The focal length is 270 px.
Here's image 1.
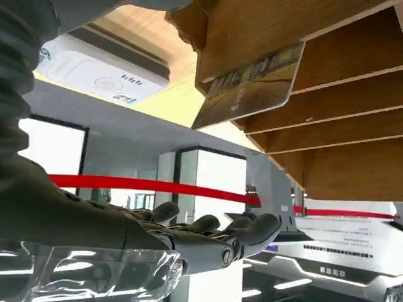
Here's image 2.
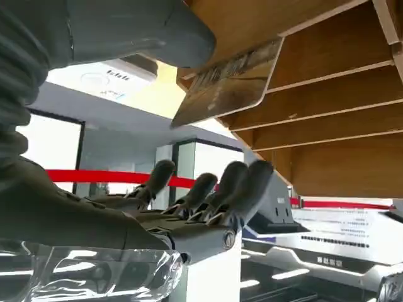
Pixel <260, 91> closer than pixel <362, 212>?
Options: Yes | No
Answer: Yes
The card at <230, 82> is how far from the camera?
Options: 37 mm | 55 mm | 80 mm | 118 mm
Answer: 118 mm
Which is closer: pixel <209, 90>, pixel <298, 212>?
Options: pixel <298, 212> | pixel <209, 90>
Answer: pixel <209, 90>
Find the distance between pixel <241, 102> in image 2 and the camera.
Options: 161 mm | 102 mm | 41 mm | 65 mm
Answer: 102 mm
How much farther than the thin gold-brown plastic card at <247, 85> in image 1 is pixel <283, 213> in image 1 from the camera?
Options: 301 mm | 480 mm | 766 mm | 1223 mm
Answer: 1223 mm
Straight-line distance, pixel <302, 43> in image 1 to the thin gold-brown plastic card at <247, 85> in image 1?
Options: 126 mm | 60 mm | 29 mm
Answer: 29 mm
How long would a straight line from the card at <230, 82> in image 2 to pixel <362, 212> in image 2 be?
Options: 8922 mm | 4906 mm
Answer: 4906 mm
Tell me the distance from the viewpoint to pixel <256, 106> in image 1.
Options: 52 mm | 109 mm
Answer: 109 mm
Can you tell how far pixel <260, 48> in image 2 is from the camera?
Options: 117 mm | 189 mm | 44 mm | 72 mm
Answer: 117 mm
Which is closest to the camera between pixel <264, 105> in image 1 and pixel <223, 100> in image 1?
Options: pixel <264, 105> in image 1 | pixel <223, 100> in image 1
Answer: pixel <264, 105> in image 1
